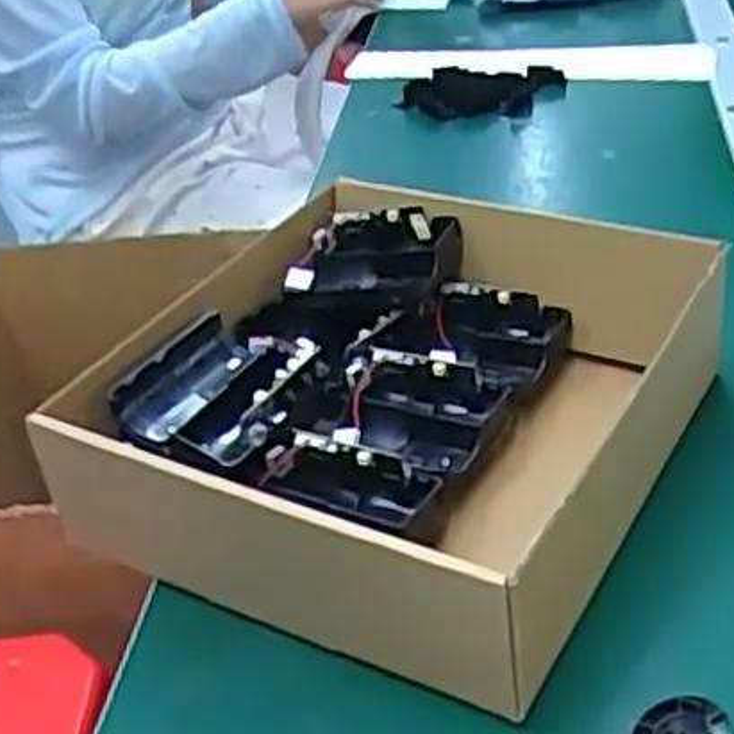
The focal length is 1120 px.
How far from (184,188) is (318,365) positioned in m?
0.729

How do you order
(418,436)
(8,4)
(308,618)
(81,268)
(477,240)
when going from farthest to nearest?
(81,268) > (8,4) > (477,240) > (418,436) > (308,618)

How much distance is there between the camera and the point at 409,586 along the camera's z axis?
0.395m

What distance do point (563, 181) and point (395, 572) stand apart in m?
0.447

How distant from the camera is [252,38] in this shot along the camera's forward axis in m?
1.105

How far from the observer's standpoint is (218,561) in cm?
46.3

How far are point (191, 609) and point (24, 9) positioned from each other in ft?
2.561

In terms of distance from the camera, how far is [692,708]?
0.372m

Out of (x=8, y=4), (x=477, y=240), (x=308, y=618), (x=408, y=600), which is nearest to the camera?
(x=408, y=600)

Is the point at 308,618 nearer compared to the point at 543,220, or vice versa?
the point at 308,618

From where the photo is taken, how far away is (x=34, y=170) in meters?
1.215

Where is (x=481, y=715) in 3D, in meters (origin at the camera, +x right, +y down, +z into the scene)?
(0.042, 0.128, 0.416)

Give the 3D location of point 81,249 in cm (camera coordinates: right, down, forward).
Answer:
(-30.7, -12.8, 123.1)

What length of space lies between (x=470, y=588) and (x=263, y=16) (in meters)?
0.855

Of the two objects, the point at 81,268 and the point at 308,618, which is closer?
the point at 308,618

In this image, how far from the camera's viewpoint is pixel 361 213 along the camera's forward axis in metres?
0.603

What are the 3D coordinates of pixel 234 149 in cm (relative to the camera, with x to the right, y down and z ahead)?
(-14.7, -24.3, 125.0)

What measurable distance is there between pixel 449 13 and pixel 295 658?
0.807m

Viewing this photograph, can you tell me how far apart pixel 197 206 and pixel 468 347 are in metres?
0.708

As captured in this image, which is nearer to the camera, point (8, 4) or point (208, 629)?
point (208, 629)

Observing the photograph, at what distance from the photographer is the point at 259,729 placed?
1.421 feet

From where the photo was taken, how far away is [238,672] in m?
0.456

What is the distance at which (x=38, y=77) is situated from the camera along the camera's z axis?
3.629 feet
